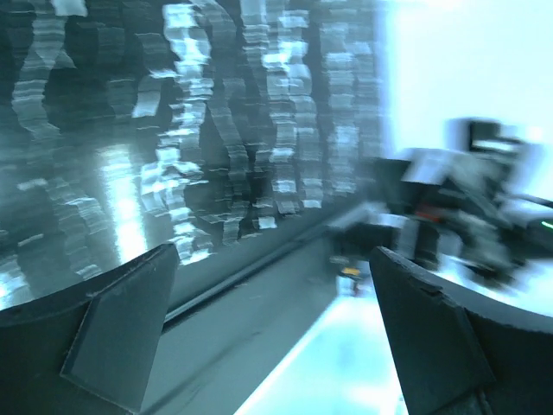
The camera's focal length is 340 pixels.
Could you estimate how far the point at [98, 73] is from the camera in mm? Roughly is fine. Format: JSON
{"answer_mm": 207}

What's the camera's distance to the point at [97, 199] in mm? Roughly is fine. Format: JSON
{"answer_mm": 210}

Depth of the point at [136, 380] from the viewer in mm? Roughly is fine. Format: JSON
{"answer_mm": 110}

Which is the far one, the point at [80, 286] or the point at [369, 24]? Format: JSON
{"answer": "point at [369, 24]"}

